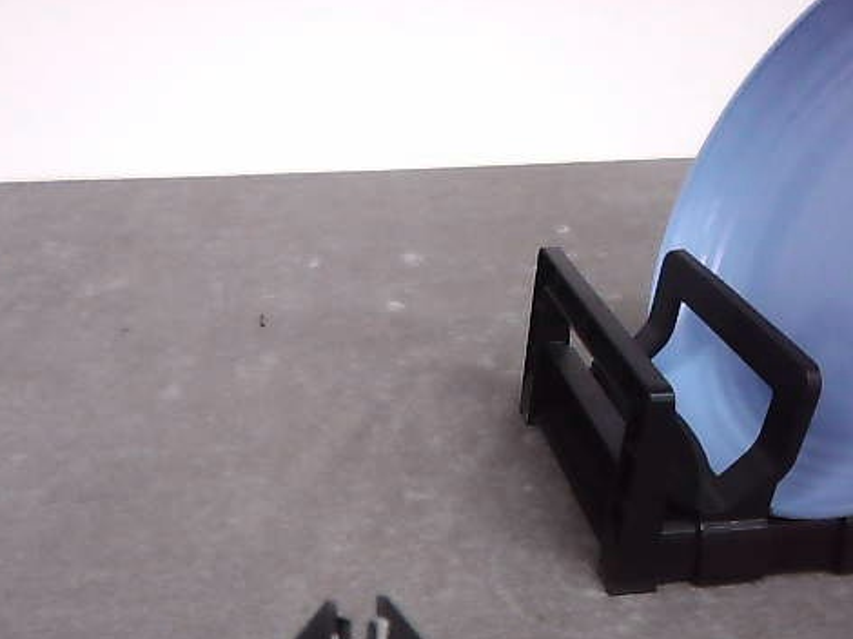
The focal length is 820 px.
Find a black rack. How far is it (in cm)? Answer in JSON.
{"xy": [672, 520], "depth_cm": 28.0}
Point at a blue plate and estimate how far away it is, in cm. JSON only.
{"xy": [794, 206], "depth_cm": 33.4}
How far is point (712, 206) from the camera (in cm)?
36.1
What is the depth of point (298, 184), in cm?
67.2
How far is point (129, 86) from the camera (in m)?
0.662
